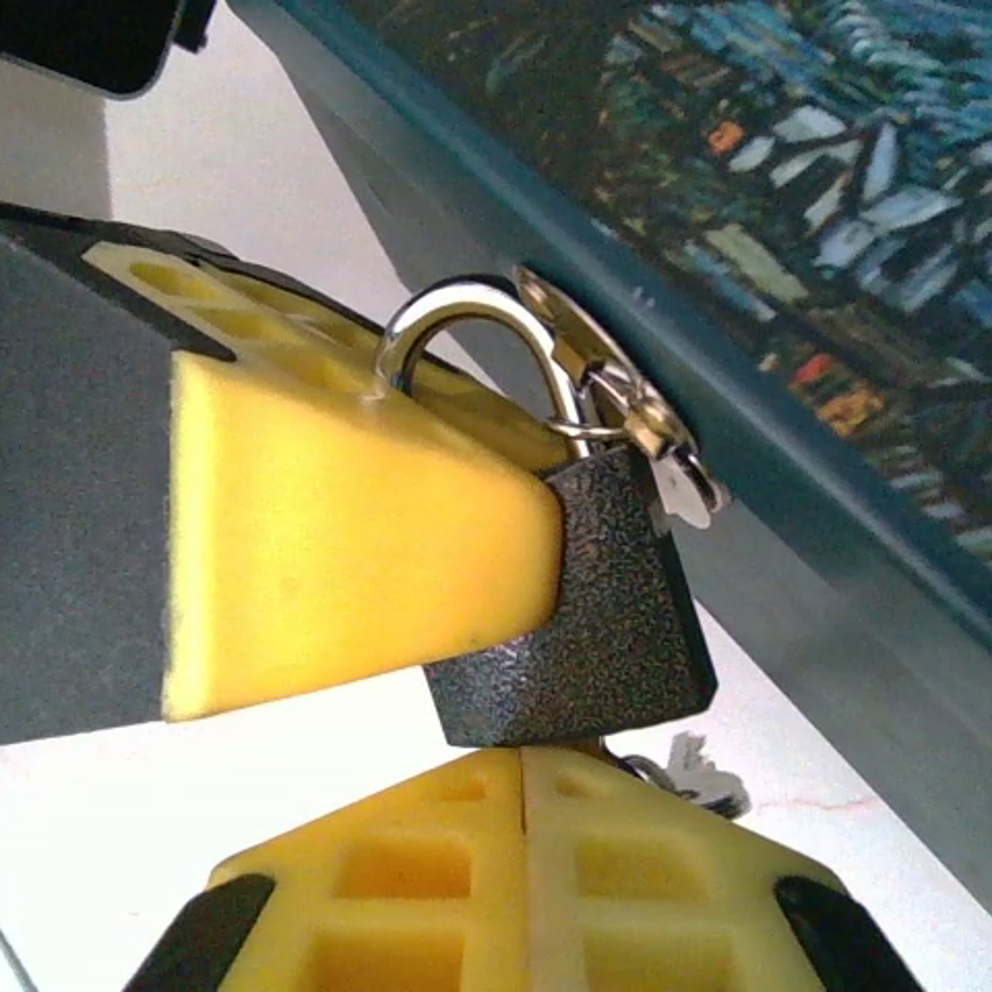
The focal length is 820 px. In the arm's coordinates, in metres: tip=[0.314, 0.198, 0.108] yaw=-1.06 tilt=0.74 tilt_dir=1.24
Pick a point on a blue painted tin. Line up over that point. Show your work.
Blue painted tin: at (848, 207)
Spot straight below the gripper: (752, 676)
Offset right in the image ≈ 0.039 m
Offset up in the image ≈ 0.056 m
Image right, in the arm's axes = (cos(yaw), sin(yaw)) = (cos(-1.06), sin(-1.06)) = (0.489, -0.872)
Image up, in the arm's axes = (-sin(yaw), cos(yaw)) = (0.872, 0.489)
Move = offset right × image right + offset up × image up = 0.039 × (0.489, -0.872) + 0.056 × (0.872, 0.489) = (0.068, -0.007) m
Target = tip + move = (0.314, 0.198) + (0.068, -0.007) = (0.382, 0.191) m
Length of the move = √(0.068² + (-0.007)²) = 0.068 m
Lined up before the move (within 0.02 m)? 0.068 ≥ 0.02, so no
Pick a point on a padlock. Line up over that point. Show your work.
Padlock: at (590, 621)
Spot straight below the gripper: (752, 676)
Offset right in the image ≈ 0.013 m, after correcting for the viewing angle (in raw pixels, the point is left of the landing spot)
Offset up in the image ≈ 0.020 m
Image right, in the arm's axes = (cos(yaw), sin(yaw)) = (cos(-1.06), sin(-1.06)) = (0.489, -0.872)
Image up, in the arm's axes = (-sin(yaw), cos(yaw)) = (0.872, 0.489)
Move = offset right × image right + offset up × image up = 0.013 × (0.489, -0.872) + 0.020 × (0.872, 0.489) = (0.024, -0.002) m
Target = tip + move = (0.314, 0.198) + (0.024, -0.002) = (0.338, 0.196) m
Length of the move = √(0.024² + (-0.002)²) = 0.024 m
Lined up before the move (within 0.02 m)? 0.024 ≥ 0.02, so no
